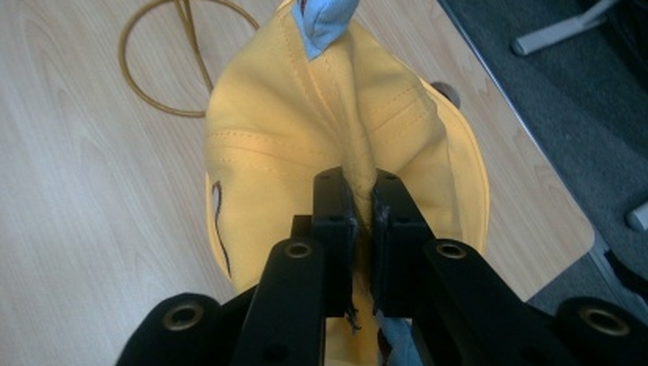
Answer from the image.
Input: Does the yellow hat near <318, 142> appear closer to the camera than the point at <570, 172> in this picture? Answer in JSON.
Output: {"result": true}
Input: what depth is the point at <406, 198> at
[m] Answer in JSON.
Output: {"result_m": 0.089}
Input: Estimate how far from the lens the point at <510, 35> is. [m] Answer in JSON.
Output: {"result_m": 1.322}
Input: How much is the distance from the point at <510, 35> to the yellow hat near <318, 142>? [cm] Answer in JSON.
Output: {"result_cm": 150.2}
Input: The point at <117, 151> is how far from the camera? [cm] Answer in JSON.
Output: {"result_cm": 33.8}
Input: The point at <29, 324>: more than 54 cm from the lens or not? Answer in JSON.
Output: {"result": false}
